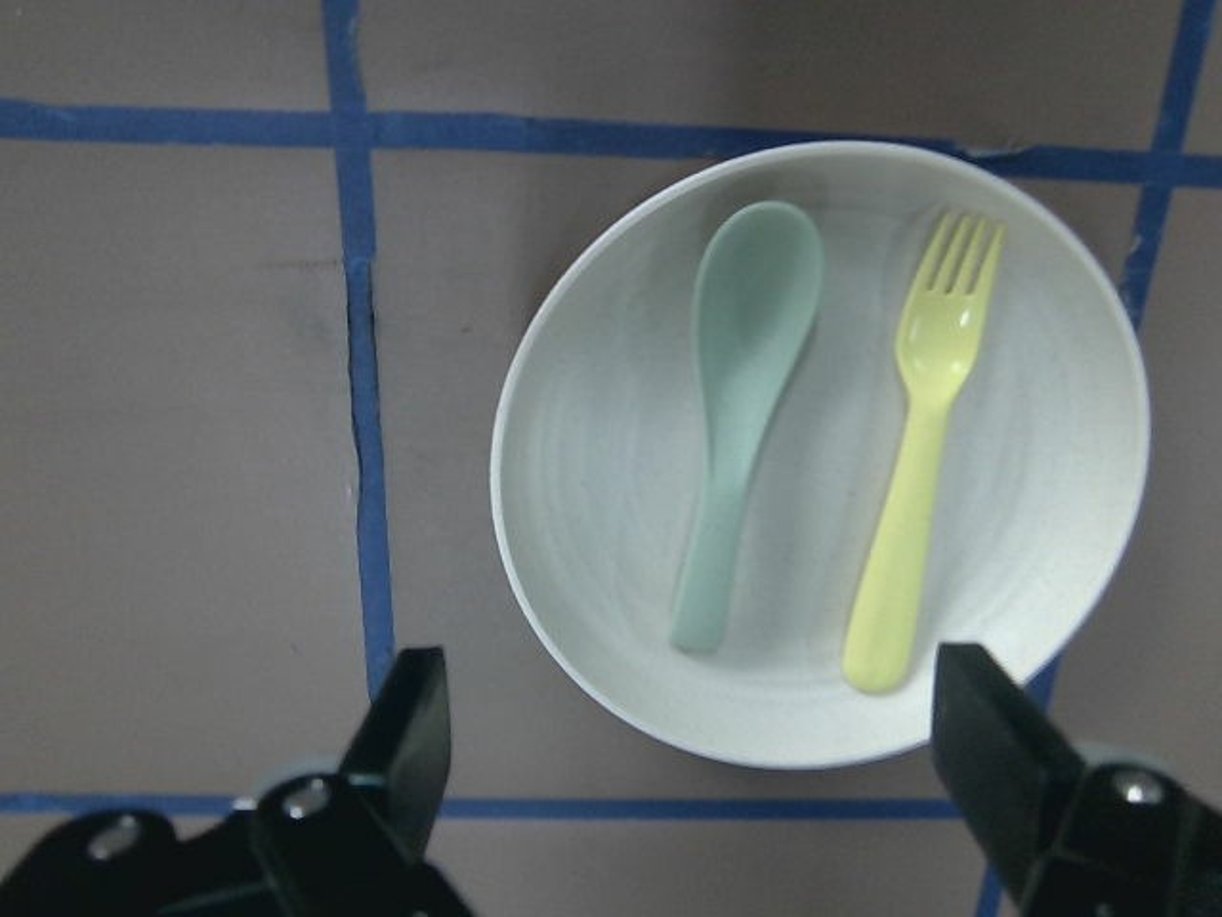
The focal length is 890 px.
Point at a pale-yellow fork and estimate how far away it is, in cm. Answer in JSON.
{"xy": [915, 490], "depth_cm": 28.6}
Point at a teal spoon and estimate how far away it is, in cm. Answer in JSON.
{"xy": [739, 411], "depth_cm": 28.6}
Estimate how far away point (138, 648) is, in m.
0.31
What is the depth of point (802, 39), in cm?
25.0
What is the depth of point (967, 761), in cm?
13.3
